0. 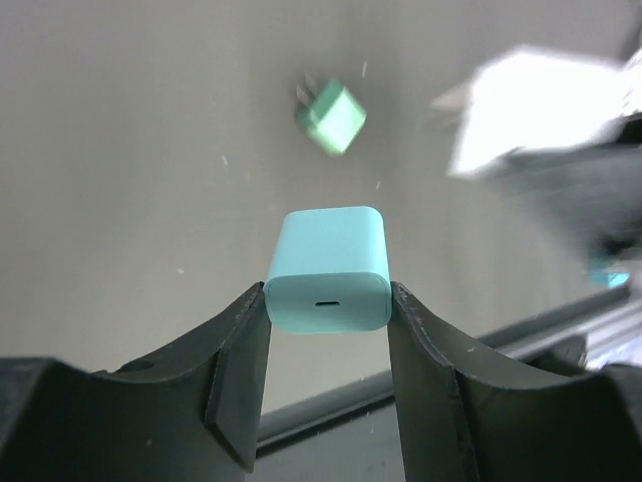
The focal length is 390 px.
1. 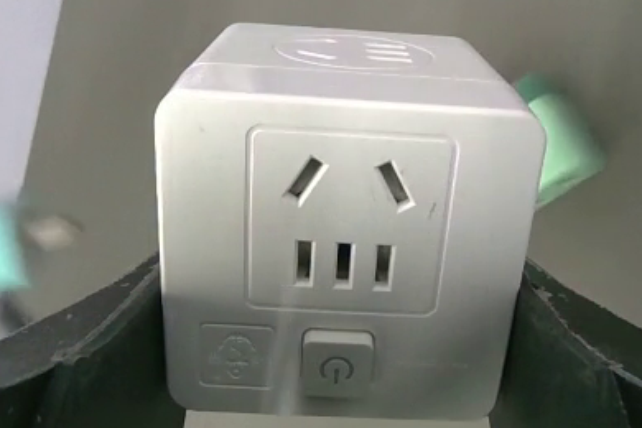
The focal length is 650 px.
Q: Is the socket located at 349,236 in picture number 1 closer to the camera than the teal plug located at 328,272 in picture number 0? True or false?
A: True.
